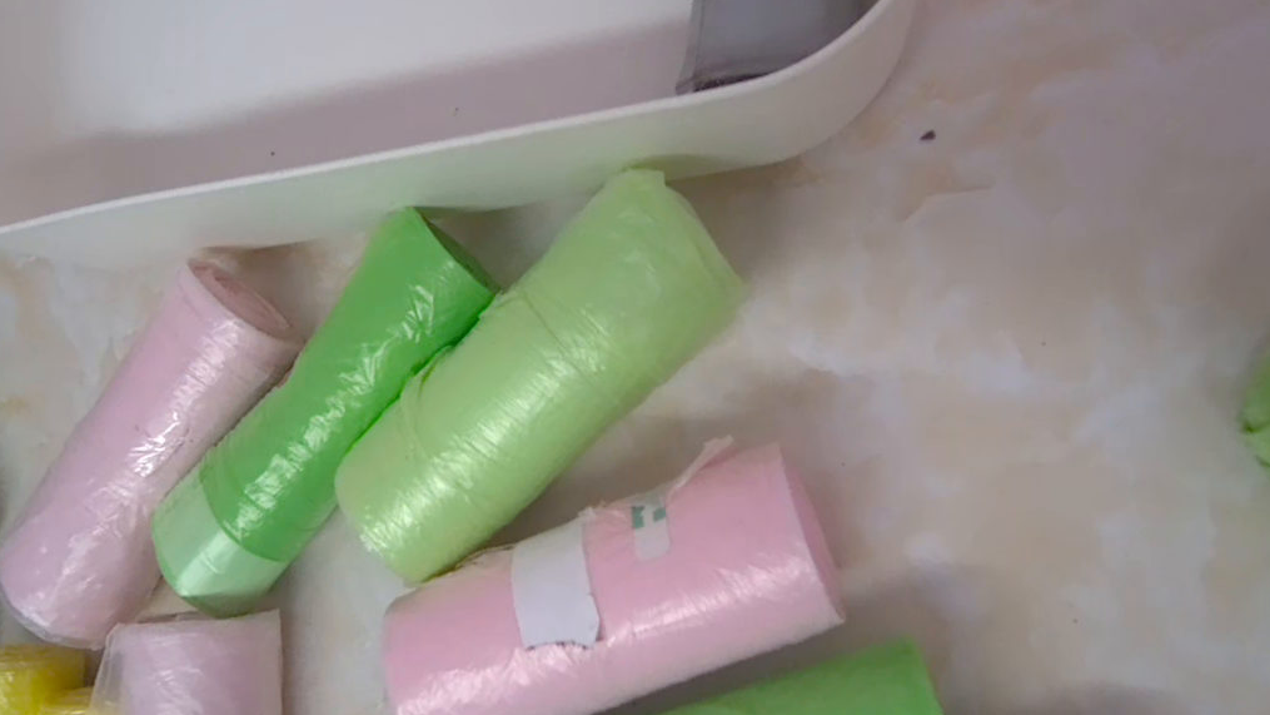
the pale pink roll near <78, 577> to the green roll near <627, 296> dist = 22.0cm
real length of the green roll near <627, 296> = 13.4cm
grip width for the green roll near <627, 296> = 4.7cm
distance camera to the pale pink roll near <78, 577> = 30.2cm
